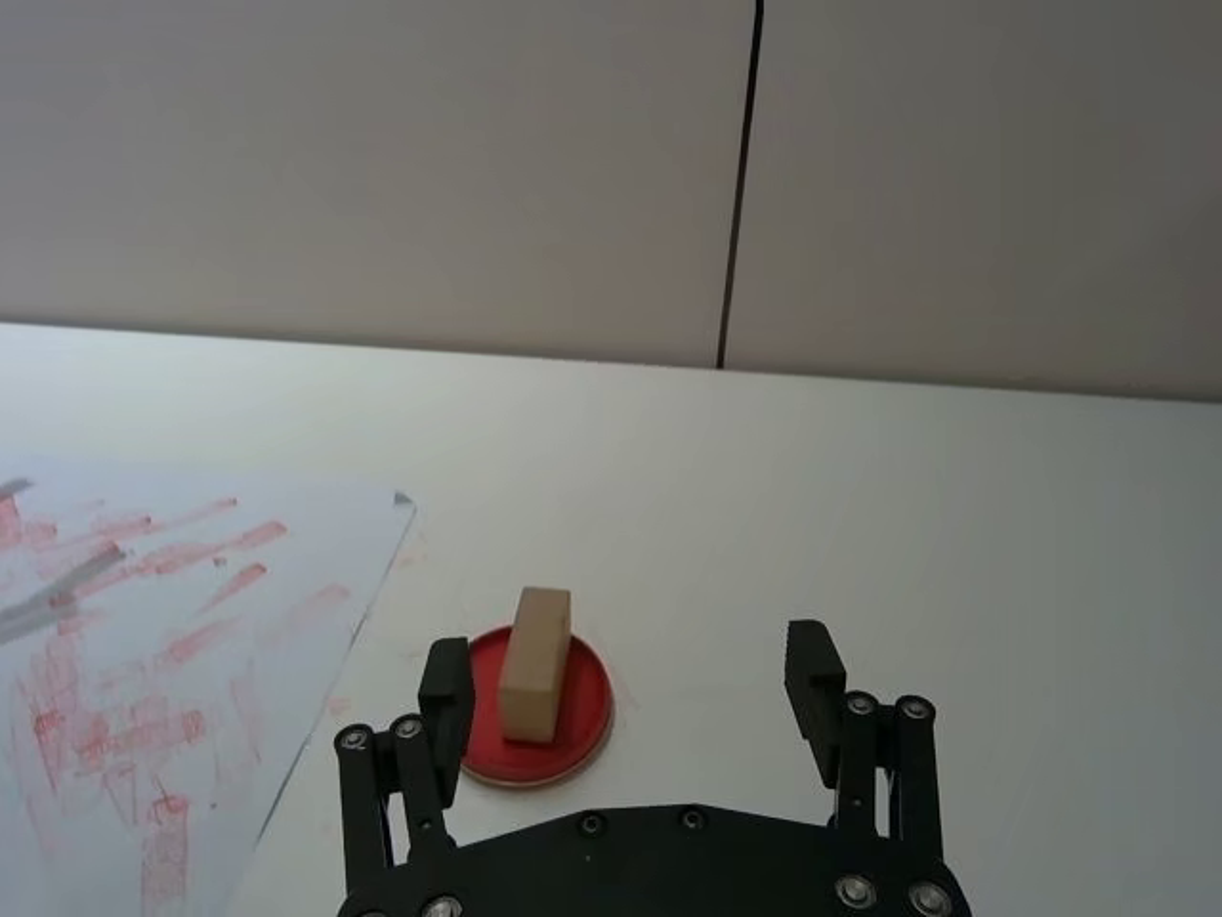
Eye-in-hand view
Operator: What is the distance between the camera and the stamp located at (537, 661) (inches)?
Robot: ~10.1 inches
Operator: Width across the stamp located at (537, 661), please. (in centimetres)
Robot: ~2.0 centimetres
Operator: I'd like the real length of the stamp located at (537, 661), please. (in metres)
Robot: ~0.054 metres
